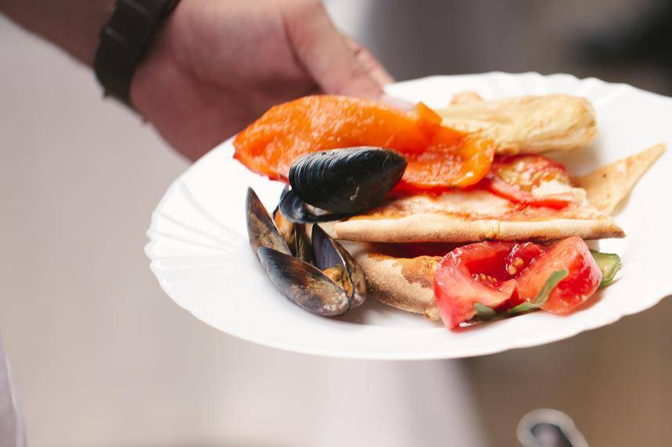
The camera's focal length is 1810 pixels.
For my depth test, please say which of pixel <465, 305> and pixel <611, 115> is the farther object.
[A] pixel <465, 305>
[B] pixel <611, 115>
B
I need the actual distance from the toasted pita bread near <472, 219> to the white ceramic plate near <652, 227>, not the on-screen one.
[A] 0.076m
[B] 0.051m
A
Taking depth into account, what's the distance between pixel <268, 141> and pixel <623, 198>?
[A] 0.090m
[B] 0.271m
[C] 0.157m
C
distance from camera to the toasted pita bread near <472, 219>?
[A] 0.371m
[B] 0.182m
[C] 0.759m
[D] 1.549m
C
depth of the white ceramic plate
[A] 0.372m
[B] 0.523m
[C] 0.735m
C
